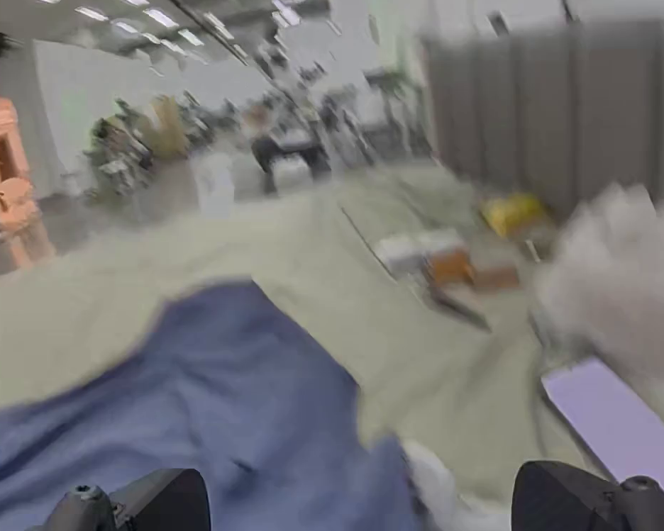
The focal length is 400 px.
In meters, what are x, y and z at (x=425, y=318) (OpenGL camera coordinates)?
(0.115, -0.065, -0.482)

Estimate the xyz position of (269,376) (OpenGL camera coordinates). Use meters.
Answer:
(-0.069, -0.121, -0.428)

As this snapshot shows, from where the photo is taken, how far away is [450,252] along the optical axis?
608 mm

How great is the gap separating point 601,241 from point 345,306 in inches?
12.93

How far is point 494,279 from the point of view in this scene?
520mm

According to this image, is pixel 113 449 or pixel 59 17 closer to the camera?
pixel 113 449

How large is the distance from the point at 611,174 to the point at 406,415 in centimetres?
45.0

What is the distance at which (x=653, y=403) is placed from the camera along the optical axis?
281mm

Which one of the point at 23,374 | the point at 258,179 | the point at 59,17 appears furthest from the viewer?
the point at 59,17

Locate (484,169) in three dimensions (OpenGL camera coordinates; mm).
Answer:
(350, 228, -878)

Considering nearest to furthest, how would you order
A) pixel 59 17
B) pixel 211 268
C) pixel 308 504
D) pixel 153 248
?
1. pixel 308 504
2. pixel 211 268
3. pixel 153 248
4. pixel 59 17

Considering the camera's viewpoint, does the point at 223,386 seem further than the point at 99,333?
No

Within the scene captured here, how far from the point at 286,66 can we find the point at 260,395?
4.073m

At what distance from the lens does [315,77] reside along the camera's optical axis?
13.307 feet

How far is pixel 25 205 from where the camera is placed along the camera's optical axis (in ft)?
18.759

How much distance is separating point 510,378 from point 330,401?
0.181 meters

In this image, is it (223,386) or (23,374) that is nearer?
(223,386)

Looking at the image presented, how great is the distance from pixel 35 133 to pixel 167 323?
729.5cm

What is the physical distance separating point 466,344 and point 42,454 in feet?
1.658

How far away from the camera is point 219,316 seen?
0.528m

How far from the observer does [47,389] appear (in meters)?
0.467

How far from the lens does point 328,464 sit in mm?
312

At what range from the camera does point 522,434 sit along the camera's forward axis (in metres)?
0.300
